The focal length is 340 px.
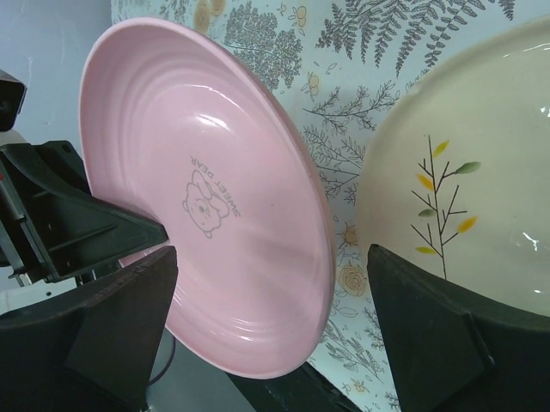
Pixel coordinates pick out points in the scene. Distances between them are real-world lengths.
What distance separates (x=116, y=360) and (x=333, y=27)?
26.6 cm

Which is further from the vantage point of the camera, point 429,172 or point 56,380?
point 429,172

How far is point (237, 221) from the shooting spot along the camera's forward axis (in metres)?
0.187

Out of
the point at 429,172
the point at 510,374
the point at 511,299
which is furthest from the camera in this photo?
the point at 429,172

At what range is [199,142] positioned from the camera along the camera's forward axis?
185 millimetres

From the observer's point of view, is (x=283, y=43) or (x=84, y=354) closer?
(x=84, y=354)

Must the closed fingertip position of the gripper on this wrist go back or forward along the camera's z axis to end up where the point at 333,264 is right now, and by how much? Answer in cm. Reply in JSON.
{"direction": "back", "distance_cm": 1.8}

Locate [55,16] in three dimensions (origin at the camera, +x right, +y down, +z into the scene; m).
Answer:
(-0.414, -0.364, 0.629)

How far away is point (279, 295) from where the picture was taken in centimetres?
17.9

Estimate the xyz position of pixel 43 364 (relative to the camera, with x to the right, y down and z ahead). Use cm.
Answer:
(-4.4, 2.9, 6.3)

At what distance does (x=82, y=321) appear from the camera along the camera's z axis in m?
0.076

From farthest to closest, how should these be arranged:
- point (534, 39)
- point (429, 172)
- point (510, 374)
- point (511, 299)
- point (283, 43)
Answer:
point (283, 43)
point (429, 172)
point (511, 299)
point (534, 39)
point (510, 374)

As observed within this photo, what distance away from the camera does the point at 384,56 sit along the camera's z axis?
9.15 inches

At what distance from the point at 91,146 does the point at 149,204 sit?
0.177ft

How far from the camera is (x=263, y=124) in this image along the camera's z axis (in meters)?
0.148

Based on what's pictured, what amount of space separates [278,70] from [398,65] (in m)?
0.126

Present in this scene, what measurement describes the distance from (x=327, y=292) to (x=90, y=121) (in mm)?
181

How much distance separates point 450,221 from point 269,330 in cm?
12.7

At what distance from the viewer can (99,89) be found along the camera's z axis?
0.639 feet

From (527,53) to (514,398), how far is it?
0.579 feet

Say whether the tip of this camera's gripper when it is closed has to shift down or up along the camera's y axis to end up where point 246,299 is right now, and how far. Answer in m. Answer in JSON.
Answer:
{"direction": "down", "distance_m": 0.034}

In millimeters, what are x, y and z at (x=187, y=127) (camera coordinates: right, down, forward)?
(-49, -46, 188)

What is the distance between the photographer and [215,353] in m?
0.212

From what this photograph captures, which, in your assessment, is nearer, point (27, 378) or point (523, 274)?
point (27, 378)

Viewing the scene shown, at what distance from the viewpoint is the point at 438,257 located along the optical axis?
0.215 meters

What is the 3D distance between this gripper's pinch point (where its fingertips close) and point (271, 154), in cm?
4.4

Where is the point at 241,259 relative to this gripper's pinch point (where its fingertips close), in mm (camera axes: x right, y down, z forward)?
(-18, 10, 47)
